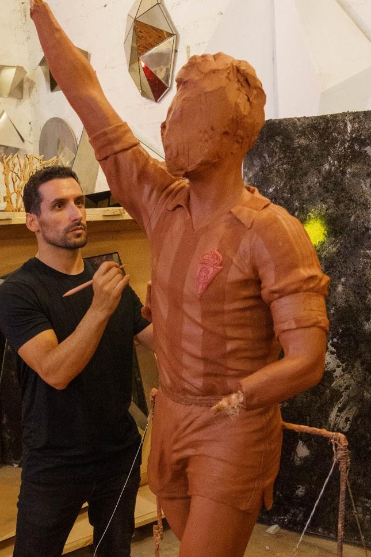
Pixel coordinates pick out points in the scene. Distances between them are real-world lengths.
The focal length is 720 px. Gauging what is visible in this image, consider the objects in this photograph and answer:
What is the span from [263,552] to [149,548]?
0.57 metres

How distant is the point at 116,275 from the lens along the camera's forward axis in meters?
2.02

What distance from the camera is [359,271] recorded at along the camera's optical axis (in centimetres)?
345

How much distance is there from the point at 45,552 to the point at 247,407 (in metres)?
1.09

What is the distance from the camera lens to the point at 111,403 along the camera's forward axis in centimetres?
233

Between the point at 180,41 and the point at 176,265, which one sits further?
the point at 180,41

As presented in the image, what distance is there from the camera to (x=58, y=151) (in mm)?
5512

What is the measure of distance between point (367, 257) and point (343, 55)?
96cm

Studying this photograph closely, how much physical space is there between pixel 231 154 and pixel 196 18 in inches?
117

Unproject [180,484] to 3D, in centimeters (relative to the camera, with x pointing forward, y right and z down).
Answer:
(181, -1, 53)

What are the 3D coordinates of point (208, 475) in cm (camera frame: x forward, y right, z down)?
(168, 6, 47)

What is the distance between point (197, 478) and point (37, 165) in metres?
2.75

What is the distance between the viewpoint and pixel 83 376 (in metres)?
2.28

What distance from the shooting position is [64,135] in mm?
5444

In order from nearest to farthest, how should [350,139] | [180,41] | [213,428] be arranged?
1. [213,428]
2. [350,139]
3. [180,41]

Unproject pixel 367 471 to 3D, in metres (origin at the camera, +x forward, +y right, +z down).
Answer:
(3.46, 0.88, 0.93)

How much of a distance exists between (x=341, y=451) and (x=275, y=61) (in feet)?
8.68

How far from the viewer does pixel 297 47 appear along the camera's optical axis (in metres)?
3.73

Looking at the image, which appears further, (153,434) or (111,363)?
(111,363)

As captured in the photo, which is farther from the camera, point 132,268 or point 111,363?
point 132,268

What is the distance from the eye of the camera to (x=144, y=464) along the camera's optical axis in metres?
3.84

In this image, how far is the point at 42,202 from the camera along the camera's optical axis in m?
2.33

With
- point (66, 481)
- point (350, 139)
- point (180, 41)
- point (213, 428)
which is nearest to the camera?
point (213, 428)
